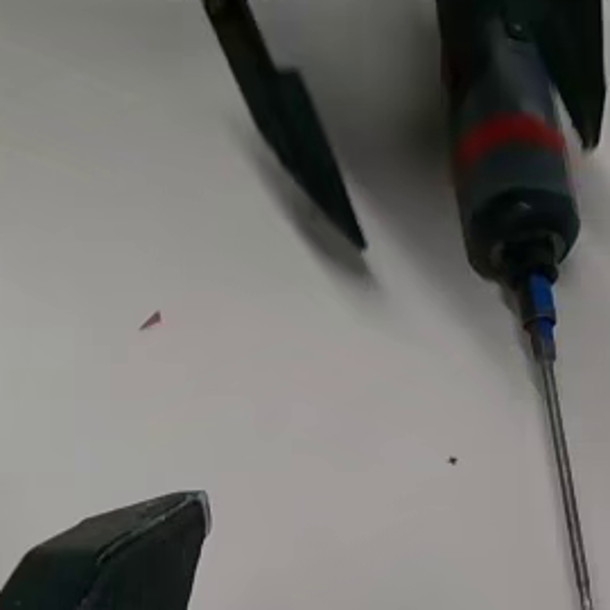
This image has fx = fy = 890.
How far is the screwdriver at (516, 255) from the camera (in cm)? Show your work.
Physical size ~ 3.0 cm
Edge pixels: (473, 264), (571, 245)
Apparent size = sqrt((571 - 473)**2 + (264 - 245)**2) = 100 px
Distance = focal length * physical size / apparent size = 890 * 3.0 / 100 = 26.7 cm
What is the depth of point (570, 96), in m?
0.273
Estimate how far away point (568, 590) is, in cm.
24.0
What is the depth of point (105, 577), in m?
0.073
